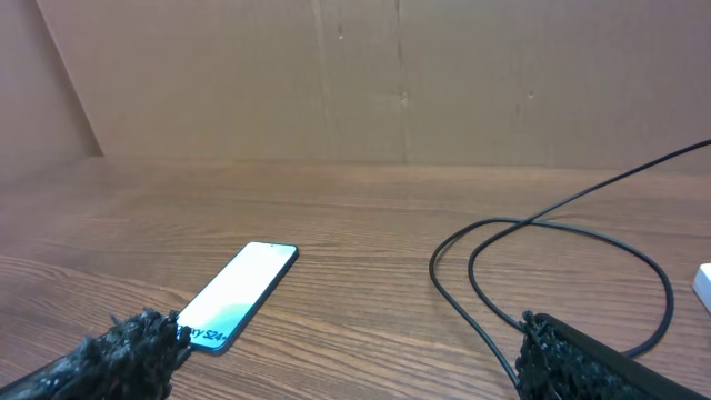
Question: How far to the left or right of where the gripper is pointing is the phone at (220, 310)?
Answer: 13.3 centimeters left.

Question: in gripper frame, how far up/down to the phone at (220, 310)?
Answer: Go 18.1 centimeters down.

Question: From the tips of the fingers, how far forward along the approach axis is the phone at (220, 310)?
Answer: Roughly 20.8 centimeters ahead of the tips.

